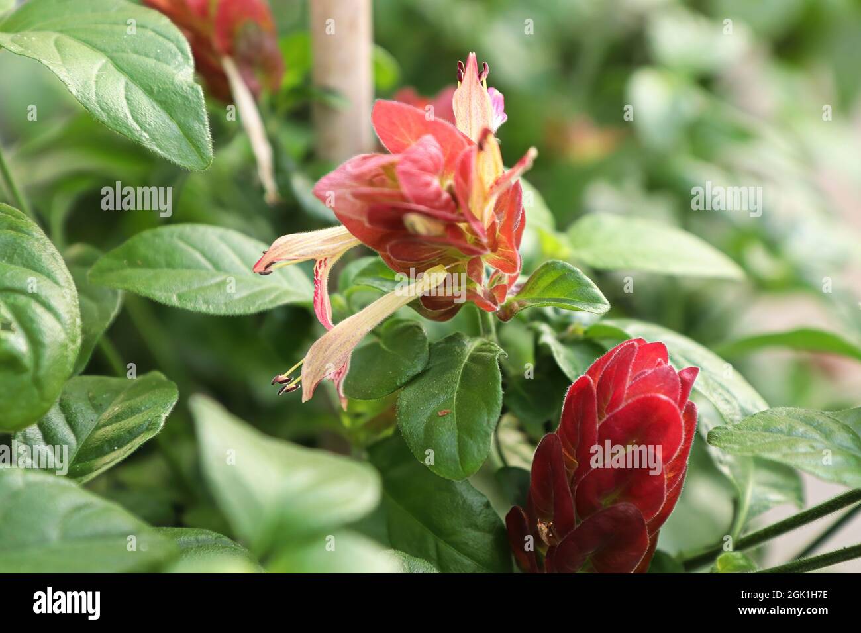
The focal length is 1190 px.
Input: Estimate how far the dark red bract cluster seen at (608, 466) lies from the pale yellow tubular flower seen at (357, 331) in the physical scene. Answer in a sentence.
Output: The direct distance between the pale yellow tubular flower seen at (357, 331) and the dark red bract cluster seen at (608, 466) works out to 49 millimeters.
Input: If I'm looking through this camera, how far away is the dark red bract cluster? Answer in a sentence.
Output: The distance from the camera to the dark red bract cluster is 204 millimeters.
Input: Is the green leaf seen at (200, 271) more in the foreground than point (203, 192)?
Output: yep
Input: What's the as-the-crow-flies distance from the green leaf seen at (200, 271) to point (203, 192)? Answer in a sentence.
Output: Measured point to point, the green leaf seen at (200, 271) and point (203, 192) are 92 millimeters apart.
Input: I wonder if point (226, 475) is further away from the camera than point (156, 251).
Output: nope
